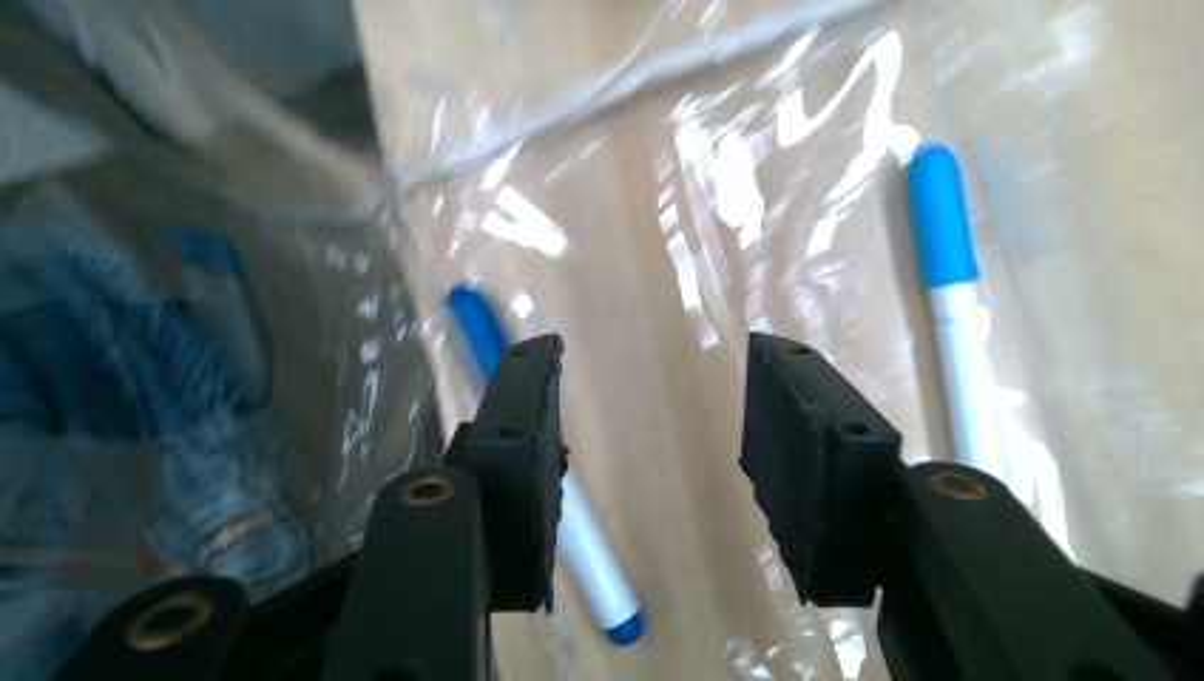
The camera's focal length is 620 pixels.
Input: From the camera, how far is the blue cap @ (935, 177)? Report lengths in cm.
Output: Approx. 20.7 cm
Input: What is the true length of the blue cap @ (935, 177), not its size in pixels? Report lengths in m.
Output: Approx. 0.048 m
